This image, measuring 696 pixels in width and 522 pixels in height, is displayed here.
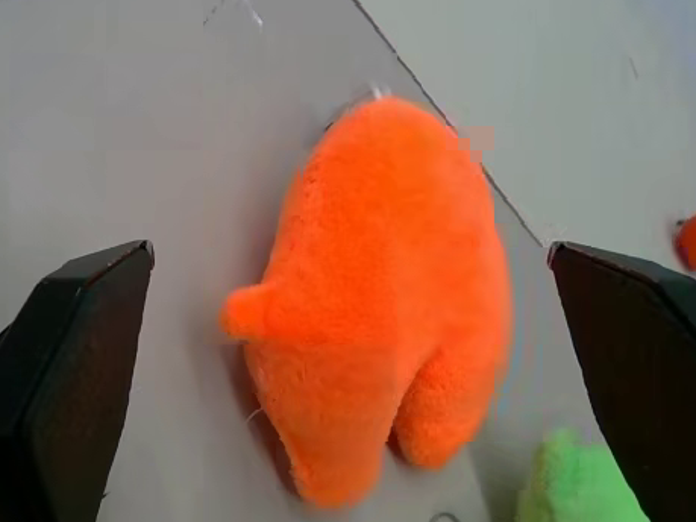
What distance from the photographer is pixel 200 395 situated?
13.8 centimetres

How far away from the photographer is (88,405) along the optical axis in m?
0.072

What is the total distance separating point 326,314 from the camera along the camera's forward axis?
14.0 cm

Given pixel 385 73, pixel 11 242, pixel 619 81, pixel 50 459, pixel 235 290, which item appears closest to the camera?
pixel 50 459

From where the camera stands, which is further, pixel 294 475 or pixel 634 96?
pixel 634 96

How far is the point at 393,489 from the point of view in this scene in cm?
17.1

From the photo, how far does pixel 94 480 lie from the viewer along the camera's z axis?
0.244ft

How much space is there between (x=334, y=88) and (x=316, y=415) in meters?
0.119

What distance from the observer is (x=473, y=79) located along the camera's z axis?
11.06 inches

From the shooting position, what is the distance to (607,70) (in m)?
0.405

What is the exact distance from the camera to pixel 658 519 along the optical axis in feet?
0.261

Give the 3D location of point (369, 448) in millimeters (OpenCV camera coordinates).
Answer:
(5, 47, 153)

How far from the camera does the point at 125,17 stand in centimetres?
15.8

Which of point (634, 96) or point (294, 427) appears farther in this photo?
point (634, 96)

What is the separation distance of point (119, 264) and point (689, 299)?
76mm

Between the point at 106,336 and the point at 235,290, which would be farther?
the point at 235,290

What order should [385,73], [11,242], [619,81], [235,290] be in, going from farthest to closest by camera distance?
[619,81], [385,73], [235,290], [11,242]

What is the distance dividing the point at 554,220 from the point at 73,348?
255 millimetres

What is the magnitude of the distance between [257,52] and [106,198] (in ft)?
0.265

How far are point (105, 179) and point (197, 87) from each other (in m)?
0.045

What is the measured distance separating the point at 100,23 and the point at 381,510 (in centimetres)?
15.1

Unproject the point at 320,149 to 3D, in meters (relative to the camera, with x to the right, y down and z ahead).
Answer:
(-0.007, -0.029, 0.153)

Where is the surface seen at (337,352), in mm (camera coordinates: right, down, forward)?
(-3, 21, 141)
